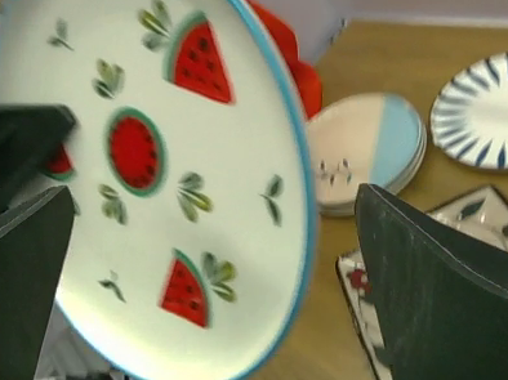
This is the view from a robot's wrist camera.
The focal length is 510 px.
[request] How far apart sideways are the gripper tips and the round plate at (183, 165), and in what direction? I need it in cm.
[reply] Looks like 1.3cm to the left.
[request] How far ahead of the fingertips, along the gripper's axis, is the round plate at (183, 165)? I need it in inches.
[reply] 1.7in ahead.
